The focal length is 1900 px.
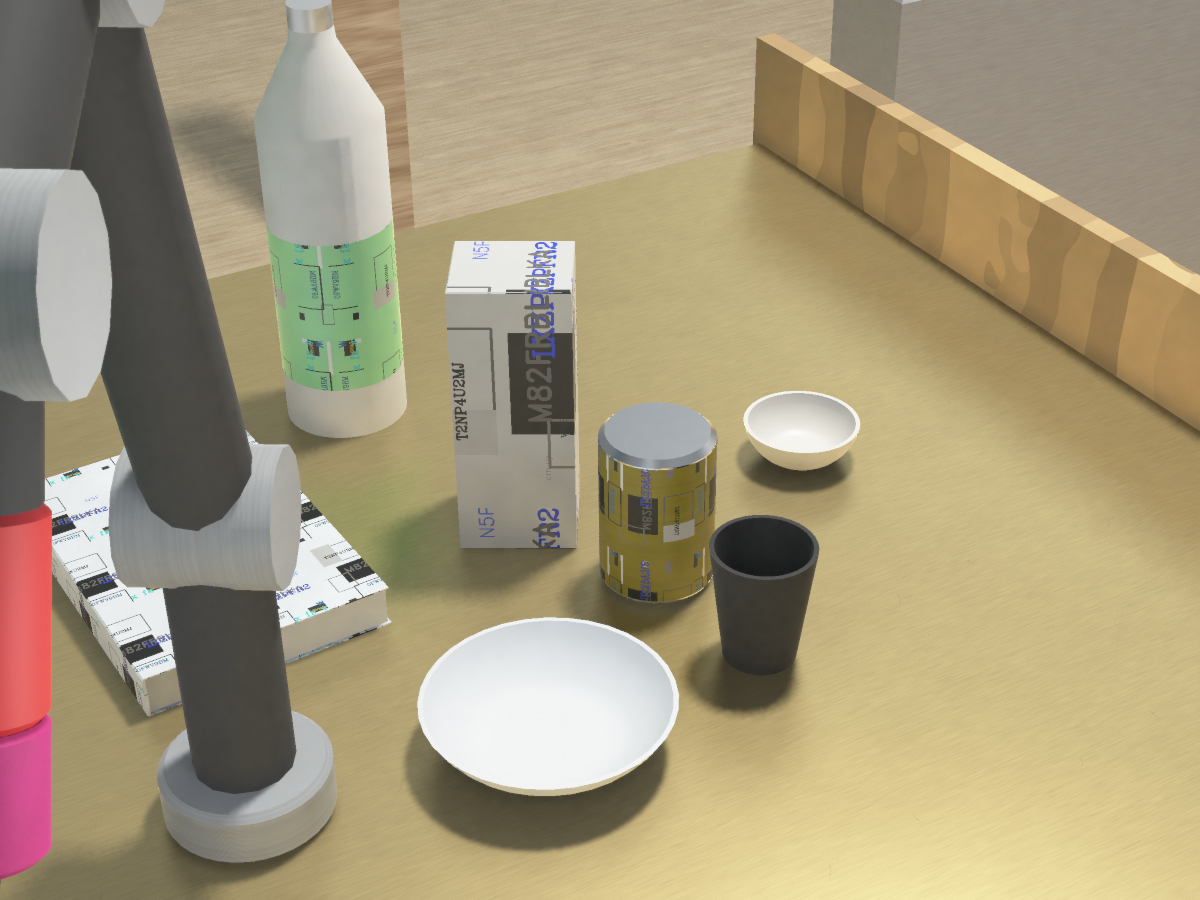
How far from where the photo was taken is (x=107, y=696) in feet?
3.738

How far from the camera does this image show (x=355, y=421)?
1.370m

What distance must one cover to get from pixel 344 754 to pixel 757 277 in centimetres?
64.0

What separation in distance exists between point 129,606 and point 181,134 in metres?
2.422

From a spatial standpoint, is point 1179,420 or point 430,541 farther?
point 1179,420

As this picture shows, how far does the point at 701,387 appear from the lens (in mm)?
1430

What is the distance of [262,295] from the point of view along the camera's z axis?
1.558 m

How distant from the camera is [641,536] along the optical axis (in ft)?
3.862

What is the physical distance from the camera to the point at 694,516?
3.859 feet

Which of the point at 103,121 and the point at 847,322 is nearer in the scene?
the point at 103,121

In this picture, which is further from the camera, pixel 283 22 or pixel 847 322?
pixel 283 22

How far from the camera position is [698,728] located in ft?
3.642

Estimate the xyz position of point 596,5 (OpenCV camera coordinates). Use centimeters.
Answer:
(-0.7, -93.1, 398.1)

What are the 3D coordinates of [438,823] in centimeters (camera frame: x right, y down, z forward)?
(-8.9, 20.6, 104.7)

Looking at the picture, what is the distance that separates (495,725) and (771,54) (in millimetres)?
849

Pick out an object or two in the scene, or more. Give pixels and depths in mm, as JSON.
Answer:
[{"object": "can", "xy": [656, 501], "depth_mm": 1161}, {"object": "bottle", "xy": [330, 233], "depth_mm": 1287}]

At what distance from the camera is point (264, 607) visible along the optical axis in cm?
96.9

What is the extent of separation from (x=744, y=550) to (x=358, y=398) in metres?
0.345
